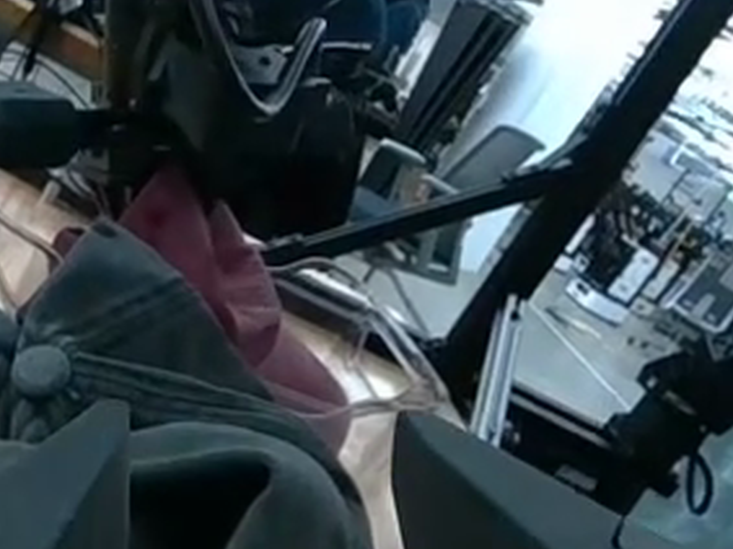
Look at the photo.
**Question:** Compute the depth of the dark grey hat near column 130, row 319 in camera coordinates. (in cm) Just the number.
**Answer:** 27.7

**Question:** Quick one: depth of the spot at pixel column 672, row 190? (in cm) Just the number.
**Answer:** 429.4

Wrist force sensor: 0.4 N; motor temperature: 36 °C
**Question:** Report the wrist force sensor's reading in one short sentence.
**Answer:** The wrist force sensor reads 0.4 N.

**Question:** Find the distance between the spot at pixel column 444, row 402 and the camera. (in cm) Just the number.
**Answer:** 80.2

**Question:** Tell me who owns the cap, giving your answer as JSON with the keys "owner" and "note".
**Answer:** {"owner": null, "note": "The photo can't show who owns the cap, so I can't tell."}

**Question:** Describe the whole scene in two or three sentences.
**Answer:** A dark grey cap with a button on top sits close to the camera, between the gripper's fingers, with a red cloth item just behind it. Black bars and other dark equipment surround a pale wooden surface. In the background is a bright, cluttered room with an office chair.

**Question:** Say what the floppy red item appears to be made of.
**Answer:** Fabric

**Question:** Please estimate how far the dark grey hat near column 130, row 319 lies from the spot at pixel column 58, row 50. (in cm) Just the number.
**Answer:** 131.2

